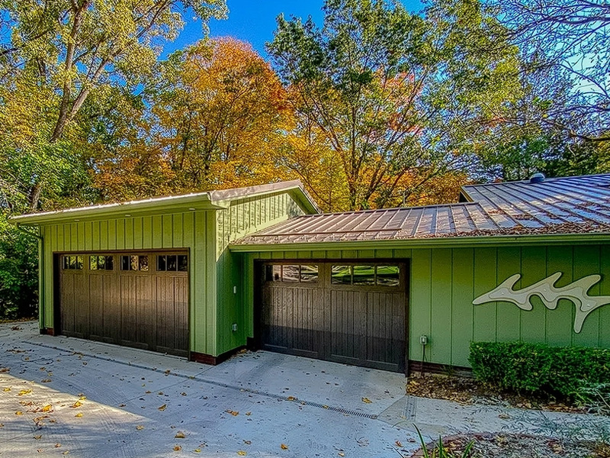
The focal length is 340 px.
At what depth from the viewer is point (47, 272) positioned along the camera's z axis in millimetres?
8484

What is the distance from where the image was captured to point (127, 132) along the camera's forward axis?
14305 millimetres

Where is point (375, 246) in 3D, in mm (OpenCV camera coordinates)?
(1052, 267, 5141)

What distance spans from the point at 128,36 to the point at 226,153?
540cm

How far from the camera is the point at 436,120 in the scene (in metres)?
13.3

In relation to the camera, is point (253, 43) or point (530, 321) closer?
point (530, 321)

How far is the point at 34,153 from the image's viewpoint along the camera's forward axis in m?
9.67

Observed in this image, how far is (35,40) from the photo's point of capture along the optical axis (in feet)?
35.7

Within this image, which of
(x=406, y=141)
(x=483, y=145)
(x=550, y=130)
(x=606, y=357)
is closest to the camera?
(x=606, y=357)

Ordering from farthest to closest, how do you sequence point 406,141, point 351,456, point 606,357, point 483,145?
point 406,141 → point 483,145 → point 606,357 → point 351,456

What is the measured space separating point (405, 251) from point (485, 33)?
4344mm

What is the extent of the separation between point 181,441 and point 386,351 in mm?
3403

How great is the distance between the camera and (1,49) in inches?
413

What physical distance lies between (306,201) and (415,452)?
21.7 ft

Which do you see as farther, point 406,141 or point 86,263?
point 406,141

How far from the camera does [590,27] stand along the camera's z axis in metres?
5.28

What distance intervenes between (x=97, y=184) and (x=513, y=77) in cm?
1346

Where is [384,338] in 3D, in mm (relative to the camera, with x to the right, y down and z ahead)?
(1316, 1807, 5691)

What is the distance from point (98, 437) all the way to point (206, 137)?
11887 mm

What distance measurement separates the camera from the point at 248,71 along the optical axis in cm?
1338

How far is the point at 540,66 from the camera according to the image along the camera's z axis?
5691mm

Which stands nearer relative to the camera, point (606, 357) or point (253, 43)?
point (606, 357)

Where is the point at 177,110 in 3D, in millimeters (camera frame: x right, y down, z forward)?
(-5091, -4727, 13734)
